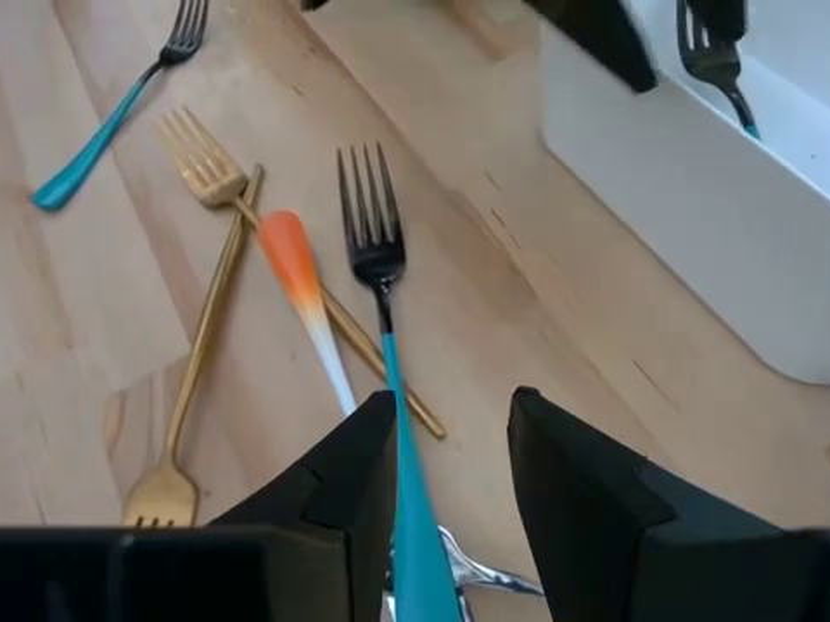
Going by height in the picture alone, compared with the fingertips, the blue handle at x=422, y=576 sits lower.
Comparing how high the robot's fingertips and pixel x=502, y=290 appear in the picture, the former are lower.
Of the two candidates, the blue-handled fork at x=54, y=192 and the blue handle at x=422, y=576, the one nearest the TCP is the blue handle.
